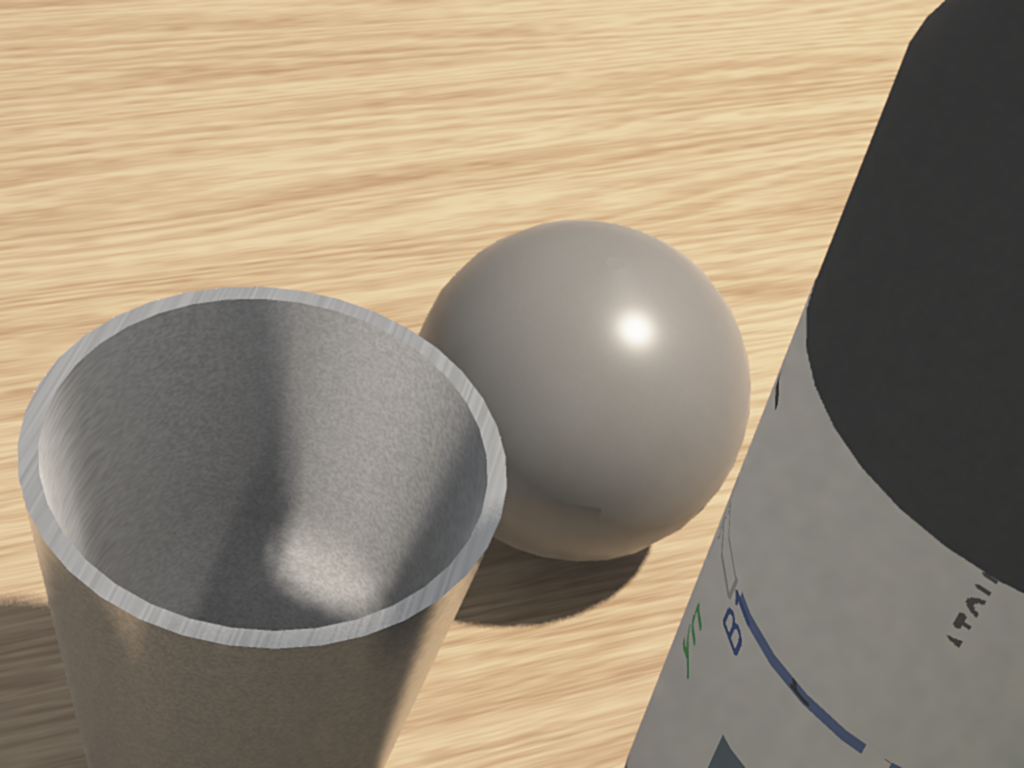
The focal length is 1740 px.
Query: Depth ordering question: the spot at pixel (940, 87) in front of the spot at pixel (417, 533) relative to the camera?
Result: yep
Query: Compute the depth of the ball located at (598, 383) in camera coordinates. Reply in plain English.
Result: The depth at the ball located at (598, 383) is 0.329 metres.
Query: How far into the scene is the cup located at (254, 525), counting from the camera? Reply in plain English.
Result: The cup located at (254, 525) lies at roughly 0.321 metres from the camera.
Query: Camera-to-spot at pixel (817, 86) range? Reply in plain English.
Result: The depth at the spot at pixel (817, 86) is 0.527 metres.
